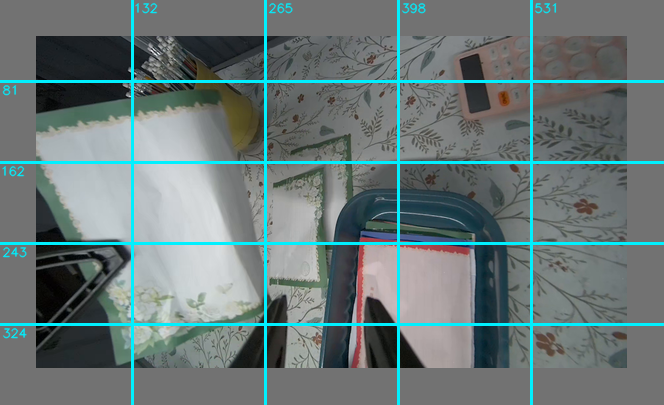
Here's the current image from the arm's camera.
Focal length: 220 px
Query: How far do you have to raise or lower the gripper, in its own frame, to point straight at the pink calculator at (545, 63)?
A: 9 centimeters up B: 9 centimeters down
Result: A: 9 centimeters up
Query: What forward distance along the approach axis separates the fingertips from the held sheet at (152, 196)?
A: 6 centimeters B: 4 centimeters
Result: A: 6 centimeters
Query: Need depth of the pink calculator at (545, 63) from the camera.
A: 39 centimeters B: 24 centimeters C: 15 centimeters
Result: B: 24 centimeters
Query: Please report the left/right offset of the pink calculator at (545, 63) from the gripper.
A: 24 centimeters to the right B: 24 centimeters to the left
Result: A: 24 centimeters to the right
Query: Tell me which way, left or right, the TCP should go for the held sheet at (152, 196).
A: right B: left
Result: B: left
